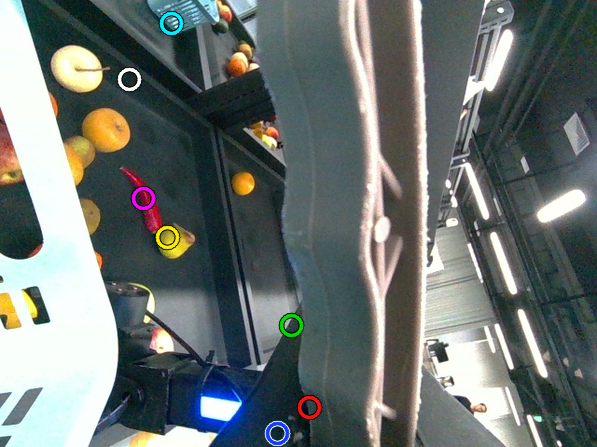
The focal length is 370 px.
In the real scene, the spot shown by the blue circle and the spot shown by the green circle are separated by 2.8 cm, point to point.
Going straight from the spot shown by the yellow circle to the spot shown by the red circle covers 75.0 cm.
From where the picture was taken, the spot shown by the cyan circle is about 129.3 cm away.
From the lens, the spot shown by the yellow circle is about 76.2 cm away.
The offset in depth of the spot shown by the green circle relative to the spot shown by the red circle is 2.2 cm.
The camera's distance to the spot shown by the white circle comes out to 77.9 cm.
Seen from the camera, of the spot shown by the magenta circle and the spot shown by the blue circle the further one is the spot shown by the magenta circle.
